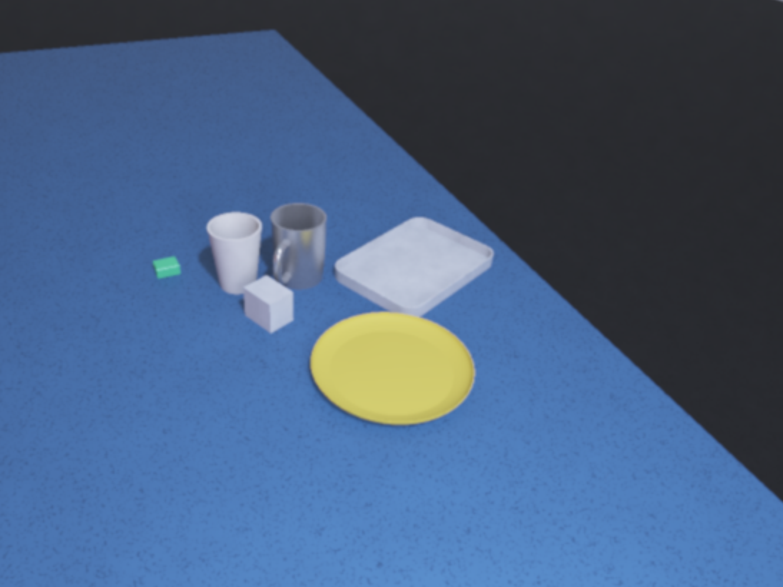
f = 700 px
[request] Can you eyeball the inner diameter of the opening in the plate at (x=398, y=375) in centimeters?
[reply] 18.2
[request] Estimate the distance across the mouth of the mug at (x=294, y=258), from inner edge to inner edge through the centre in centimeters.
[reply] 6.5
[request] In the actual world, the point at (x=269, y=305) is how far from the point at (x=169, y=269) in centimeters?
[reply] 18.5
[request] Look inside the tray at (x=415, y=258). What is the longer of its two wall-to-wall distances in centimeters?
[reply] 19.2
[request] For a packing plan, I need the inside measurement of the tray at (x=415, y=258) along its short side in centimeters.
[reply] 13.8
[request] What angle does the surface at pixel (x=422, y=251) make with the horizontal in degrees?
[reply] 0
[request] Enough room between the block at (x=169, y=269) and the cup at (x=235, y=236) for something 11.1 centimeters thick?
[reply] No.
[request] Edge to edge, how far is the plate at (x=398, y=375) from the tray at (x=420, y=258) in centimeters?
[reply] 1.0
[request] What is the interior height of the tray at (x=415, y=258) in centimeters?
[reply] 1.5
